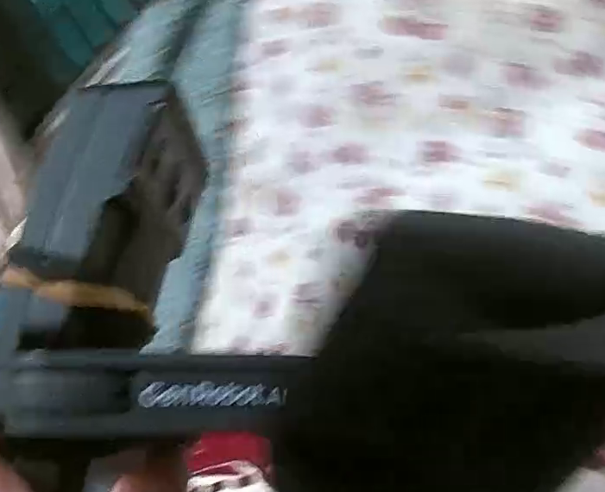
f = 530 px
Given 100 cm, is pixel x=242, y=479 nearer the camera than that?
Yes
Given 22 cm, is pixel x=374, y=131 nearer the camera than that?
No
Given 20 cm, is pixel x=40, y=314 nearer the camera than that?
Yes
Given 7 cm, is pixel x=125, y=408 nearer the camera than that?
No
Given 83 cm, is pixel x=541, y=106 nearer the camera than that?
Yes
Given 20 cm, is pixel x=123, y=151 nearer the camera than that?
Yes
